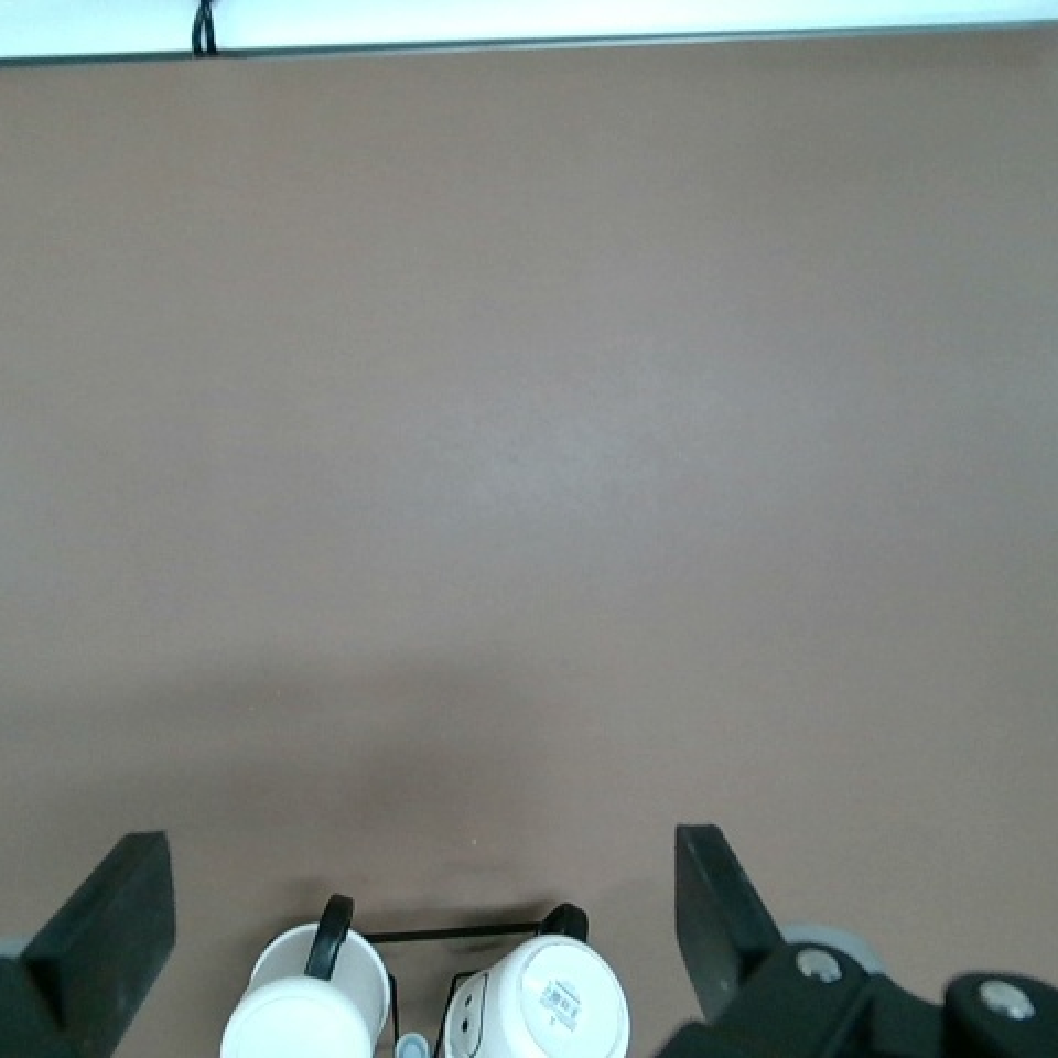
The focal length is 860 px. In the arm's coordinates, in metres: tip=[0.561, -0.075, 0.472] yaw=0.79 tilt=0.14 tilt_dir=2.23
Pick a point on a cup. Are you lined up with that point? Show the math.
Cup: pixel (316, 997)
Going straight down, the gripper lands at: (450, 628)
Offset right in the image ~ -0.078 m
Offset up in the image ~ -0.196 m
Image right, in the arm's axes = (cos(yaw), sin(yaw)) = (cos(0.79), sin(0.79)) = (0.704, 0.710)
Image up, in the arm's axes = (-sin(yaw), cos(yaw)) = (-0.710, 0.704)
Move = offset right * image right + offset up * image up = -0.078 * (0.704, 0.710) + (-0.196) * (-0.710, 0.704) = (0.084, -0.193) m
New position = tip + move = (0.561, -0.075) + (0.084, -0.193) = (0.645, -0.268) m
Distance to move = sqrt(0.084**2 + (-0.193)**2) = 0.210 m
Lined up (within 0.02 m)? 0.210 >= 0.02, so no
